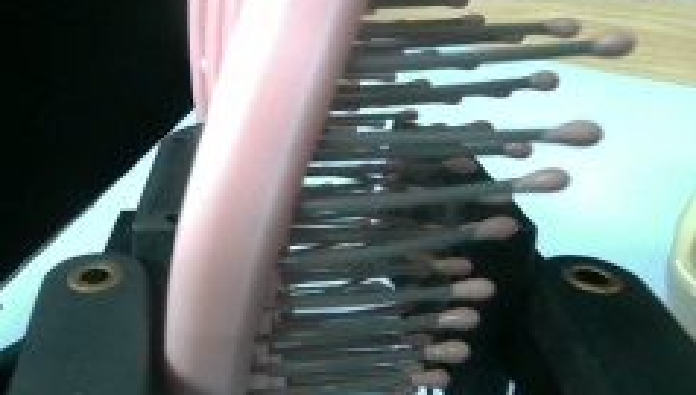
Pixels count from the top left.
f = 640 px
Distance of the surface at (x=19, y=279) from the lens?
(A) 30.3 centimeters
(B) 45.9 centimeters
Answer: (B)
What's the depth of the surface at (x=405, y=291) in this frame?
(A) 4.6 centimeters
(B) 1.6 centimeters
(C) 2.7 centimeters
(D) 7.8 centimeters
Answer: (D)
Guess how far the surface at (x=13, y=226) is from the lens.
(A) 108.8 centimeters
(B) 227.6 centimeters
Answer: (A)
